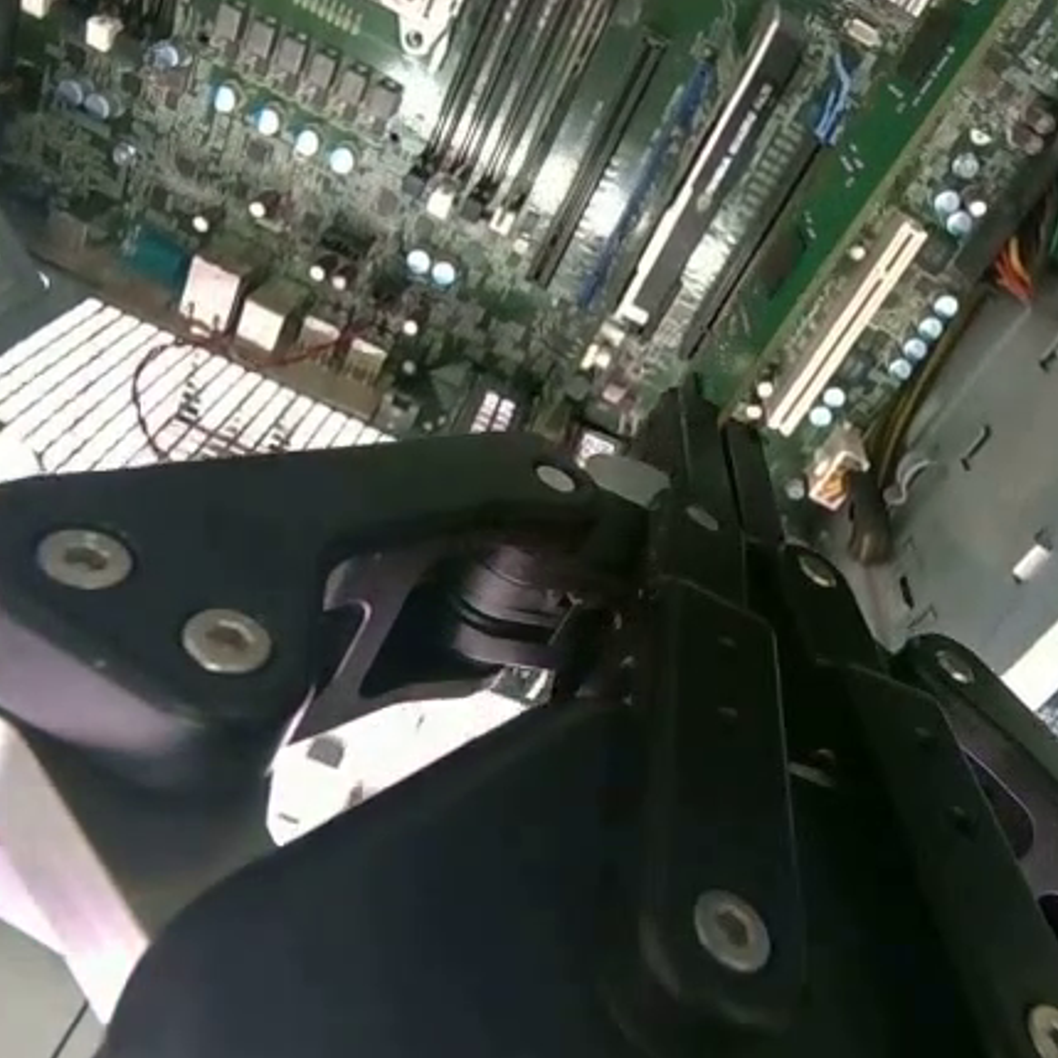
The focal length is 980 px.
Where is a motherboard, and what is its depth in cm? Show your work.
Location: (482, 176)
Opposite edges: (20, 213), (1024, 213)
Apparent size = 1024 − 20 = 1004 px
Real size ≈ 34.1 cm
Distance from the camera = focal length × real size / apparent size = 980 × 34.1 / 1004 = 33.3 cm
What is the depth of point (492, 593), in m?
0.11
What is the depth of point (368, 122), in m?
0.32
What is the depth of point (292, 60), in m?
0.31
